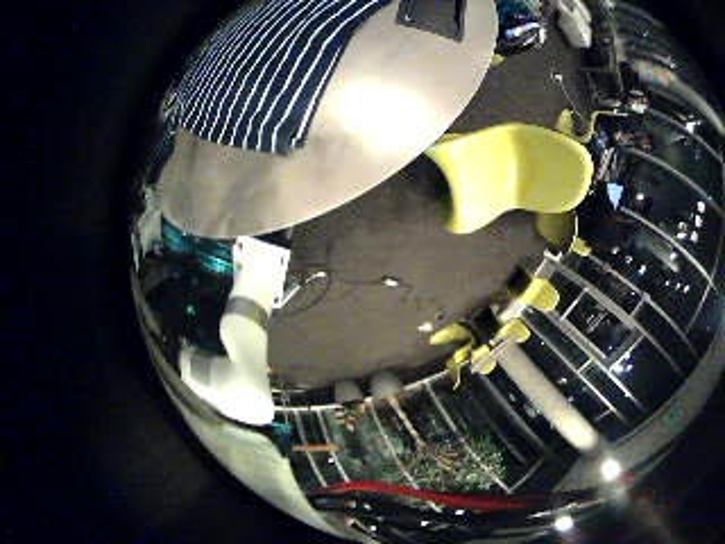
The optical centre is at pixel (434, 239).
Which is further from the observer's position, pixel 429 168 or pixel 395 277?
pixel 395 277

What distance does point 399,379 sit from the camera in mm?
2481

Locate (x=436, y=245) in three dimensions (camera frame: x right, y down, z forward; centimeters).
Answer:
(0.8, 5.4, 148.1)

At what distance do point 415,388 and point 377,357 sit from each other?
1519 millimetres

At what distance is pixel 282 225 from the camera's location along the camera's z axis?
0.23m

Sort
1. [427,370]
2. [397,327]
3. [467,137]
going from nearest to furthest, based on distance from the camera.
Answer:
[467,137] → [397,327] → [427,370]

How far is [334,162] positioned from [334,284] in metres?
1.22

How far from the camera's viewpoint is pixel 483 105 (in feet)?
3.29

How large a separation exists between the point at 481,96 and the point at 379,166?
1.20 meters

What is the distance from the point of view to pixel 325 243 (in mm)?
1003

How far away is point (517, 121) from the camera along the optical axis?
119.6cm

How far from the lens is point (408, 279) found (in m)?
1.52

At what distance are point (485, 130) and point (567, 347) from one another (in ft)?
16.74

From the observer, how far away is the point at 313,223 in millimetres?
907

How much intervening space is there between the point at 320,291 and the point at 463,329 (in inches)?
80.17

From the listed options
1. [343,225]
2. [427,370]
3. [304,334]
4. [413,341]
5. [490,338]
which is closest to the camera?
[343,225]

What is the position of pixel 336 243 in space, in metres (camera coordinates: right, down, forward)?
(-0.661, 0.027, 1.042)

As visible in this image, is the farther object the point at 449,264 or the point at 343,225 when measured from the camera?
the point at 449,264

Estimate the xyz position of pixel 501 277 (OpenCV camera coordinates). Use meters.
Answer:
(1.004, 0.572, 2.435)

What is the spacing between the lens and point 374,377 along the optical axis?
7.201 feet

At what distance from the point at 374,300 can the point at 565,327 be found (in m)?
3.38

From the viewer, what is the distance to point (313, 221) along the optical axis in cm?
90.3

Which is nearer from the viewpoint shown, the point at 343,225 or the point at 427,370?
the point at 343,225
